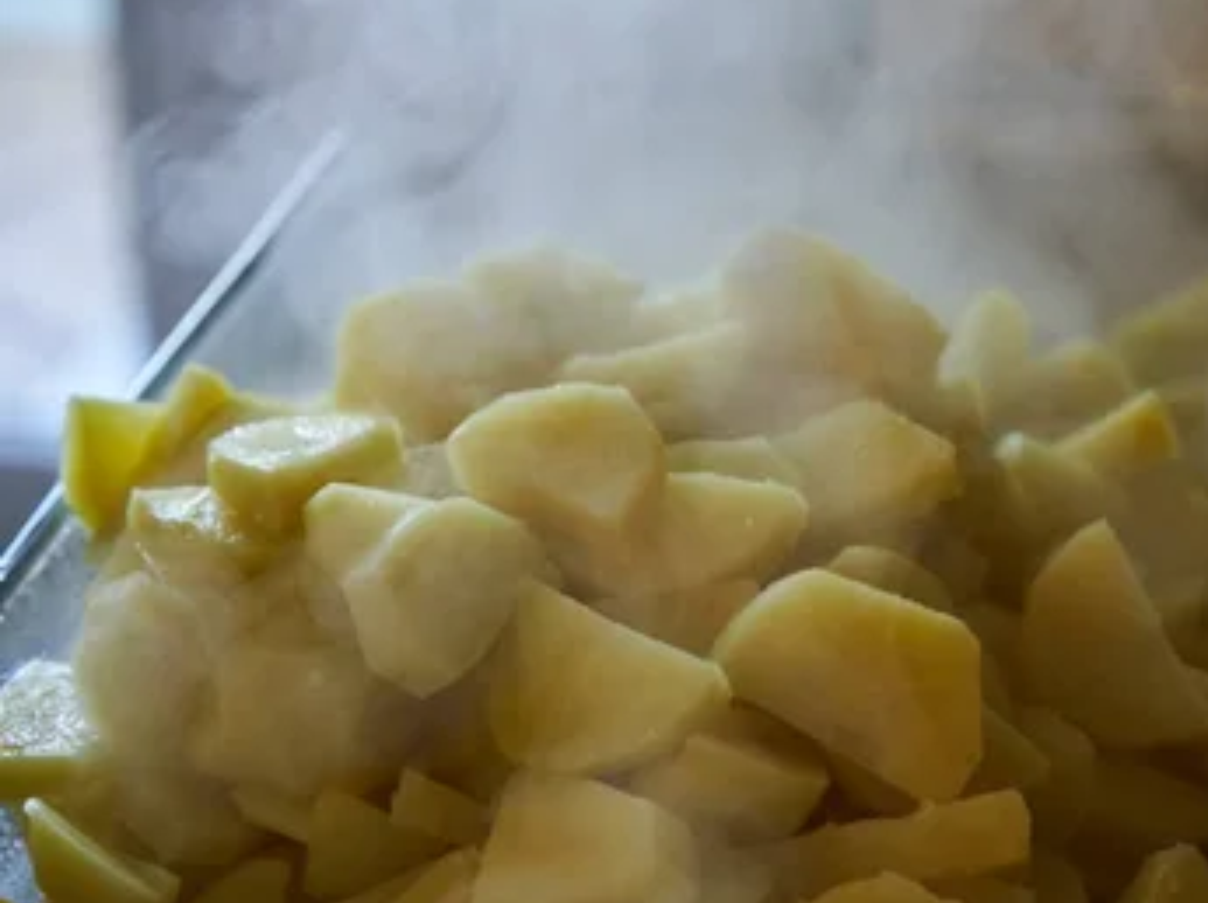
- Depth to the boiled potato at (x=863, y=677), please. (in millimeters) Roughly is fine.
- The camera is 506 millimeters from the boiled potato at (x=863, y=677).
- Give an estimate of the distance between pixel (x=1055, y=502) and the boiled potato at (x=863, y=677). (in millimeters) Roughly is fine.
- That's roughly 86 millimeters.
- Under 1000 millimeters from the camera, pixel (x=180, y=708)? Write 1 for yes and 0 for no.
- 1
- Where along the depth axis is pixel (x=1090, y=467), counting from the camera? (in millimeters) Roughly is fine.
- Approximately 589 millimeters.
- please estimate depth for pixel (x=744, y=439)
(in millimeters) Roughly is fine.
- About 576 millimeters.
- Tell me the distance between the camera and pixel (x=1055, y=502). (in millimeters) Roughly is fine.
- Pixel (x=1055, y=502) sits about 579 millimeters away.
